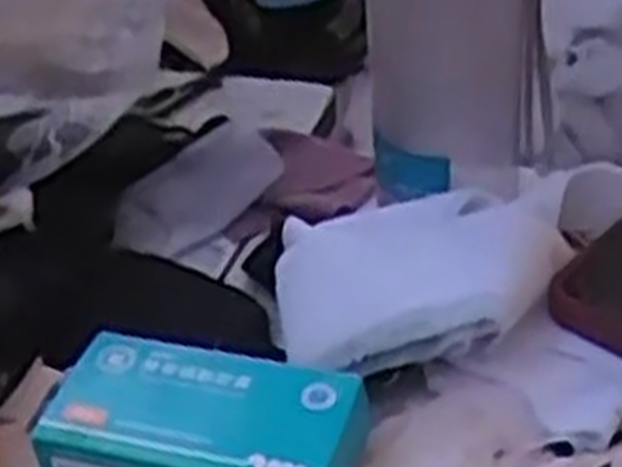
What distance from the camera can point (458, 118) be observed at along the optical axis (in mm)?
567

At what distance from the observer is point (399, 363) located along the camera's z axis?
48.7cm

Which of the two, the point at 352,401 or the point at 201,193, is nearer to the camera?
the point at 352,401

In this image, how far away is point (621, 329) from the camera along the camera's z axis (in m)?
0.501

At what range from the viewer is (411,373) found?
19.46 inches

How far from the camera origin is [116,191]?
61.8 centimetres

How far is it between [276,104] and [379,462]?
284 mm

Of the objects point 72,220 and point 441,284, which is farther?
point 72,220

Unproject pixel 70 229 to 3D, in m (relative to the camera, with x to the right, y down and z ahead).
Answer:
(-0.101, -0.002, 0.580)

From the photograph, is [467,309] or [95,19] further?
[95,19]

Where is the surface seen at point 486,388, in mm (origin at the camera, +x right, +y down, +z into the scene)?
(64, 57, 490)

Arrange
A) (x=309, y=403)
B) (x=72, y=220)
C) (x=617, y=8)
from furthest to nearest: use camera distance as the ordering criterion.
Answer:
1. (x=617, y=8)
2. (x=72, y=220)
3. (x=309, y=403)

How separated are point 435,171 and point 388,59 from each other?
0.049m

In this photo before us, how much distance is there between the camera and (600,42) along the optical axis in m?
1.409

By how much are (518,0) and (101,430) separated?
0.220 metres

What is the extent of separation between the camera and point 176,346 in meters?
0.484

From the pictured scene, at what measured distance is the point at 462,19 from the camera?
0.513 meters

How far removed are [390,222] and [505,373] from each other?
8.4 centimetres

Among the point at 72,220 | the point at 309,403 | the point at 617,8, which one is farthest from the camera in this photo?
the point at 617,8

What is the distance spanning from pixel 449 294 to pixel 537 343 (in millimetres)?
48

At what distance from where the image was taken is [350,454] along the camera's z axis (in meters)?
0.469

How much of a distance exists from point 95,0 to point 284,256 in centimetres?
16.6

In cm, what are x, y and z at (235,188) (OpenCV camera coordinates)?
(-3.4, -2.1, 62.4)
